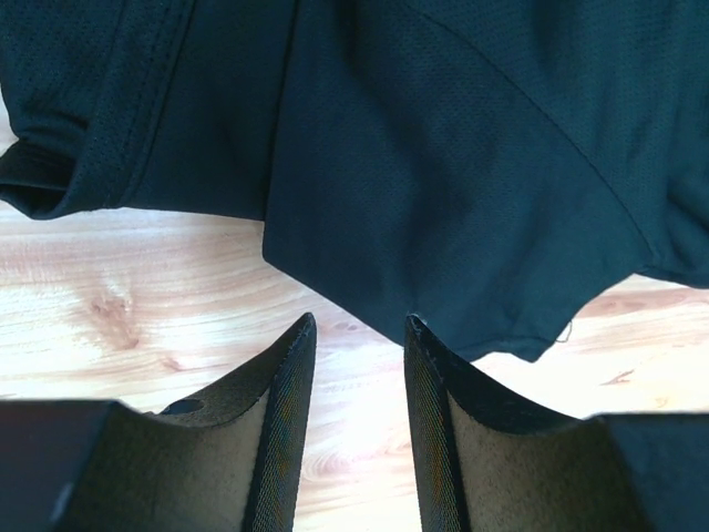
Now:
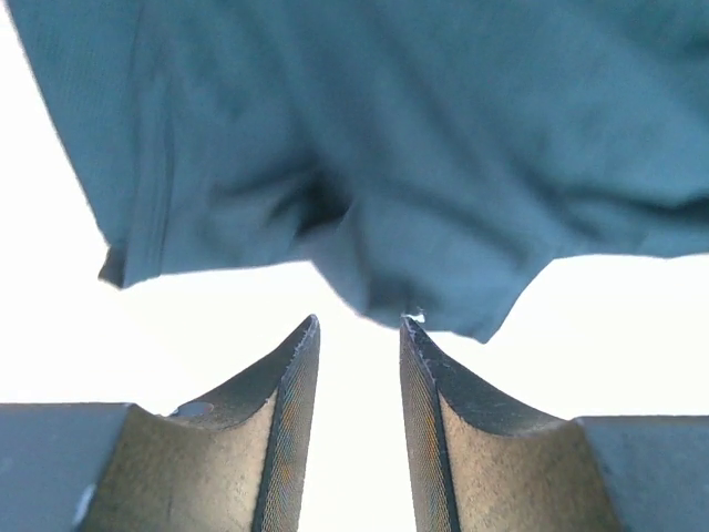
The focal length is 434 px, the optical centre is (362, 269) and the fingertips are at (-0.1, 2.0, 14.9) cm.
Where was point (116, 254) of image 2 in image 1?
[47, 155]
